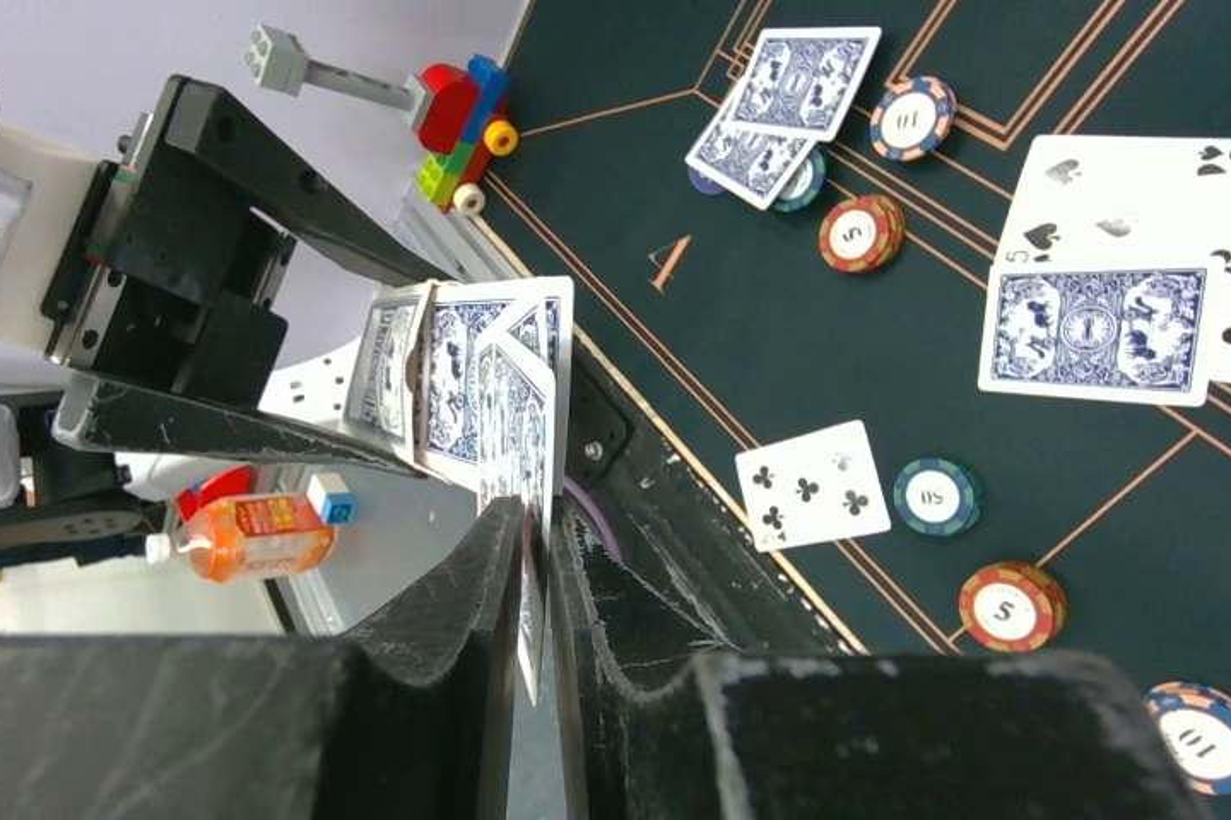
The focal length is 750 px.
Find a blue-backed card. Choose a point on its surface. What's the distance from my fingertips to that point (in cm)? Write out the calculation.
Where the fingertips would meet: pixel (527, 551), depth ≈ 14.8 cm
Blue-backed card: pixel (1089, 333), depth ≈ 33.8 cm
Ahead = object depth − fingertip depth = 33.8 − 14.8 = 19.0 cm
Right of the fingertips ≈ 25.7 cm
Down from the fingertips ≈ -6.6 cm
Total distance = √(ahead² + right² + down²) = √(19.0² + 25.7² + (-6.6)²) = 32.6 cm
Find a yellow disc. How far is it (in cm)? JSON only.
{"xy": [500, 135], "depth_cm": 63.5}
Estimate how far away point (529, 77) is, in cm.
63.3
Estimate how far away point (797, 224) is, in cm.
44.8
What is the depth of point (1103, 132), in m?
0.332
